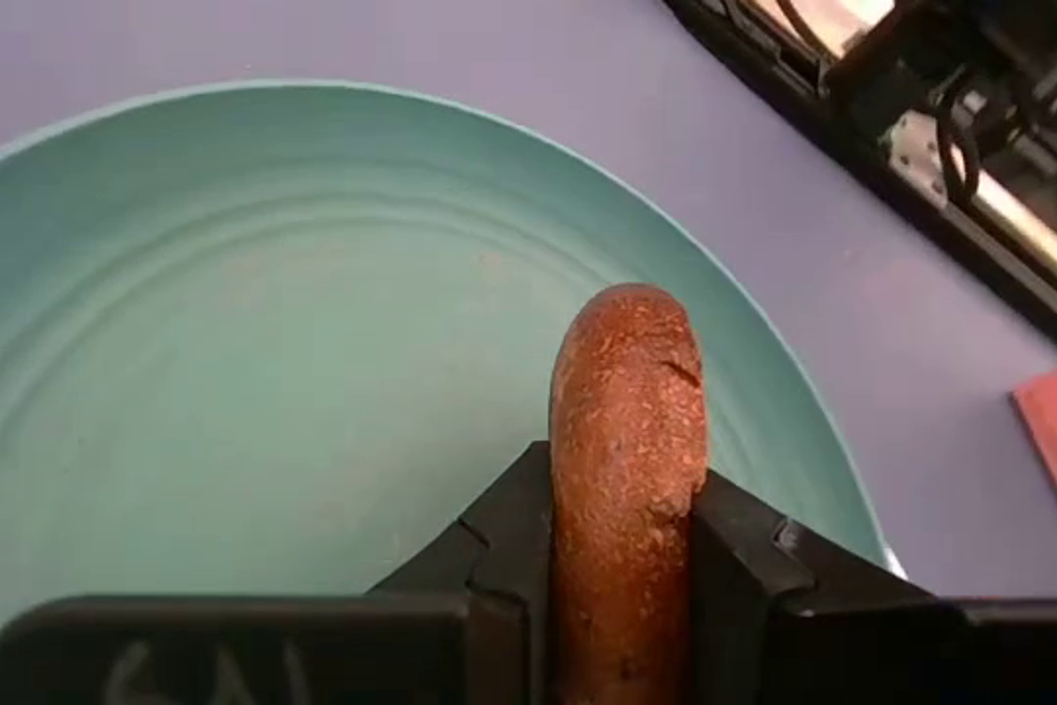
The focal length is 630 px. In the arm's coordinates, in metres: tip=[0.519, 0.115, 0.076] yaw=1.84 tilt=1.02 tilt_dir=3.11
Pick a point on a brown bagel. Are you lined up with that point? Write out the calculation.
Brown bagel: pixel (625, 461)
Where the gripper would land if lowered straight down: (597, 460)
Error right in the image ≈ -0.009 m (as if seen from straight overhead; perspective puts the point's pixel right of the landing spot)
Error up in the image ≈ -0.011 m
Image right, in the arm's axes = (cos(yaw), sin(yaw)) = (cos(1.84), sin(1.84)) = (-0.266, 0.964)
Image up, in the arm's axes = (-sin(yaw), cos(yaw)) = (-0.964, -0.266)
Move = error right * image right + error up * image up = -0.009 * (-0.266, 0.964) + (-0.011) * (-0.964, -0.266) = (0.013, -0.006) m
Goal = tip + move = (0.519, 0.115) + (0.013, -0.006) = (0.532, 0.109) m
Distance to move = sqrt(0.013^2 + (-0.006)^2) = 0.014 m
Lined up (within 0.02 m)? 0.014 < 0.02, so yes
